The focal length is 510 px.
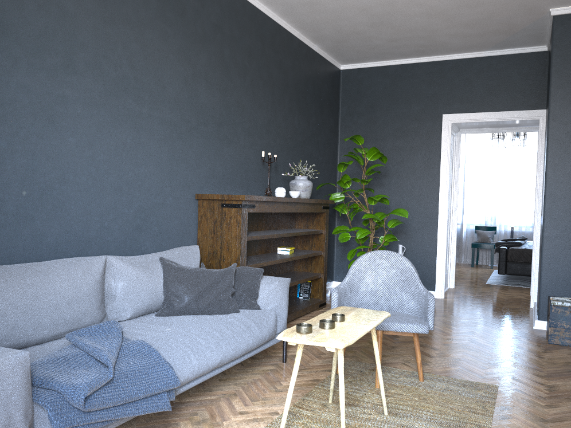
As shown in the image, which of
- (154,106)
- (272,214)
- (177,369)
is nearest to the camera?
(177,369)

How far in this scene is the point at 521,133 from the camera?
8.85 meters

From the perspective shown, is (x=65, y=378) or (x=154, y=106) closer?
(x=65, y=378)

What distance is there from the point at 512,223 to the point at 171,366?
9.71m

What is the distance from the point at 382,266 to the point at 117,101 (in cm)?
206

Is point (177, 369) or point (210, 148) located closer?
point (177, 369)

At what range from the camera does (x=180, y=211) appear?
3.87 m

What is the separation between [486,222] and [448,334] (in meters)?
6.46

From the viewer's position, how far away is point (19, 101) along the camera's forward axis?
104 inches

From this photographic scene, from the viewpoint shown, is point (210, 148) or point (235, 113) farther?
point (235, 113)

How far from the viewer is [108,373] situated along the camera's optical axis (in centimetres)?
196

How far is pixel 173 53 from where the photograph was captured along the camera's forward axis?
3.73m

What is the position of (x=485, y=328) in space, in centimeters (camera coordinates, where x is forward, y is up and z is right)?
(478, -108, 189)

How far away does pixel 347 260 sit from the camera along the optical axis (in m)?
6.86

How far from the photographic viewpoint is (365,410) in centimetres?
274

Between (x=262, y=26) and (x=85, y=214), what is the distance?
2.78 metres

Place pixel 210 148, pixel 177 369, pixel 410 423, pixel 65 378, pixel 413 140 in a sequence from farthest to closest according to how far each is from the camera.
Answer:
1. pixel 413 140
2. pixel 210 148
3. pixel 410 423
4. pixel 177 369
5. pixel 65 378

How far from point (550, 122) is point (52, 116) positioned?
4272 mm

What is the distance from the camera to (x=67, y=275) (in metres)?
2.52

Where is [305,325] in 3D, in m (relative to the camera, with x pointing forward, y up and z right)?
(2.27, -0.50, 0.09)

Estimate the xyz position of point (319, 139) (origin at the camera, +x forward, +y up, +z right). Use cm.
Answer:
(631, 92, 42)

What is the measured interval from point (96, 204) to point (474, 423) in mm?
2475

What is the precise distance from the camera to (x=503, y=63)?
6.01 metres
